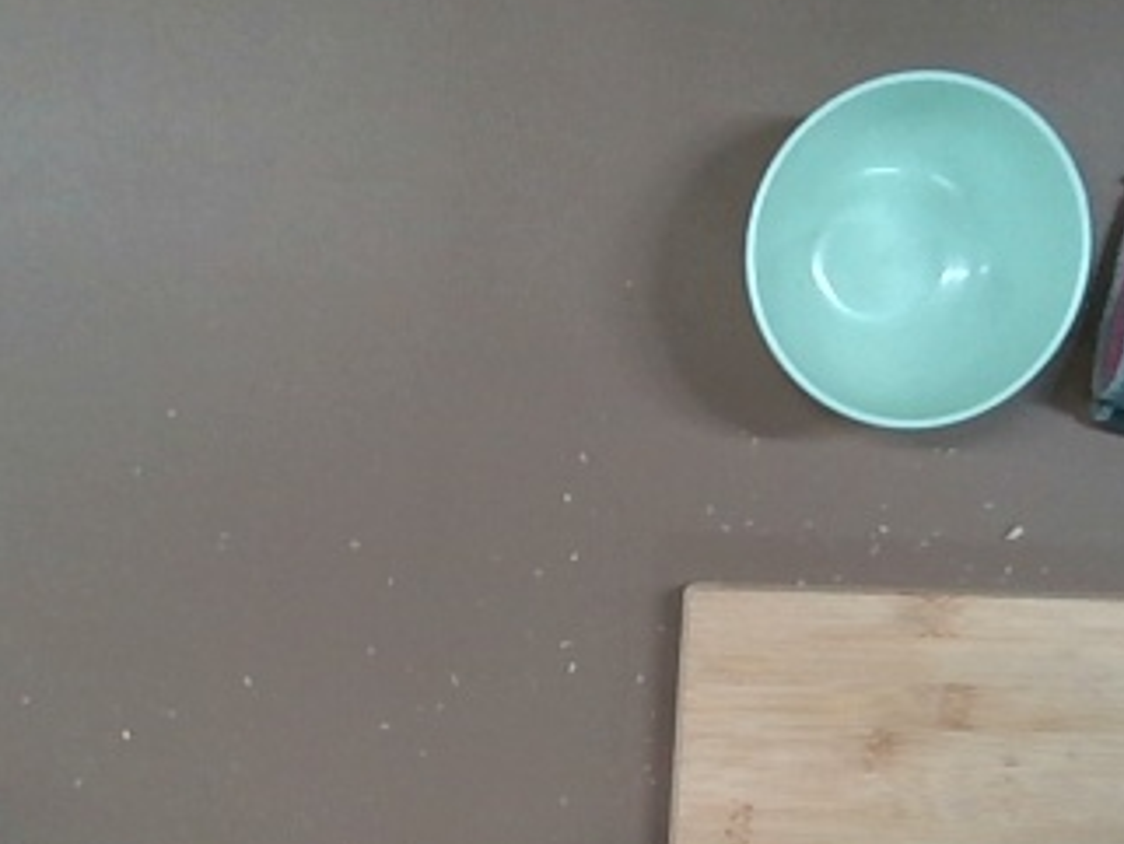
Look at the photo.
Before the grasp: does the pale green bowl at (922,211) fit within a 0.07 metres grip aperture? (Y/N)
N
